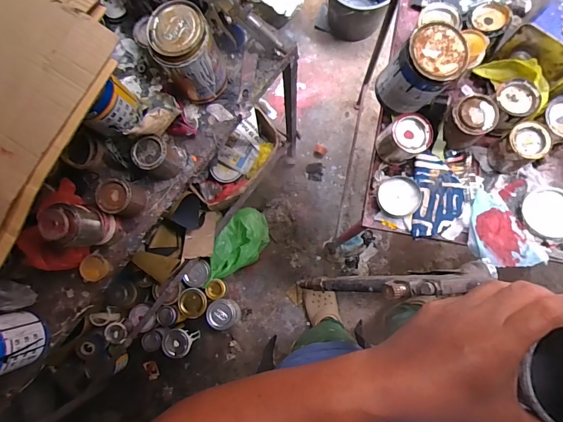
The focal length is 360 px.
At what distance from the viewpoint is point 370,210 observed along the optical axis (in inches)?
27.56

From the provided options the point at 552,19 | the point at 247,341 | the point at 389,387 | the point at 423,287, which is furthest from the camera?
the point at 247,341

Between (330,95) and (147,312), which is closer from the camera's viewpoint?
(147,312)

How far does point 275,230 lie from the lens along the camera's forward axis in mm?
1363

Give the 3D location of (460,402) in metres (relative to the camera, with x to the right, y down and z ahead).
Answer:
(0.128, 0.138, 0.258)

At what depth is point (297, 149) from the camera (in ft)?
4.613

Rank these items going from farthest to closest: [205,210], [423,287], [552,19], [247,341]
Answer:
[247,341] > [205,210] > [552,19] > [423,287]

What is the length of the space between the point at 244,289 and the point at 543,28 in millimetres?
1087

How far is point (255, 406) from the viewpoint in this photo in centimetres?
30.5

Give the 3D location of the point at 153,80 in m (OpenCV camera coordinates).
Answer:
(-0.267, -0.270, 0.738)

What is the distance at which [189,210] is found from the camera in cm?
114.6

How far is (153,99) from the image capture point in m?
0.675

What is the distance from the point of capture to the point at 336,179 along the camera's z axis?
1392 millimetres

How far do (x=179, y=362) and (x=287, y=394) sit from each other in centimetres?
109.6

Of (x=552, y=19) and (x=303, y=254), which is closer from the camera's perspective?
(x=552, y=19)

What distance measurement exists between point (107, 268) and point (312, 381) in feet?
1.752

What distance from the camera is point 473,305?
28.6cm

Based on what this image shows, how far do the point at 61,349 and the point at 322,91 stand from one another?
1.309 metres

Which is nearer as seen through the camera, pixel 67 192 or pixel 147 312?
pixel 67 192

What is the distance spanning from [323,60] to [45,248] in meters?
1.240

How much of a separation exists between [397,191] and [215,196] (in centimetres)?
70.7

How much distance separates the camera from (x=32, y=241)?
0.577 m

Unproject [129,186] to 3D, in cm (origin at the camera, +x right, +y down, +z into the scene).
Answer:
(-27.8, -4.4, 63.6)
